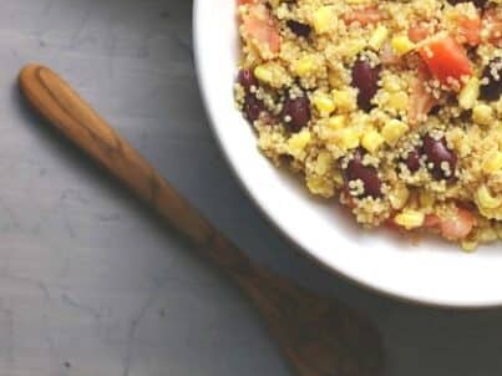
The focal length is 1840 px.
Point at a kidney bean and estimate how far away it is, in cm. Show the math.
Location: (365, 82)
Opposite edges: (364, 59), (366, 111)
Apparent size = √((366 - 364)² + (111 - 59)²) = 52 px
True size ≈ 1.6 cm
Distance from the camera = focal length · true size / apparent size = 1840 · 1.6 / 52 = 56.6 cm
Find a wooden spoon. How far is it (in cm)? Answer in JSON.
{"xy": [275, 299], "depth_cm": 65.1}
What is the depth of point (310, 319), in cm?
65.3
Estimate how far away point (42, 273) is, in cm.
66.3
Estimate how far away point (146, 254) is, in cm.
66.1
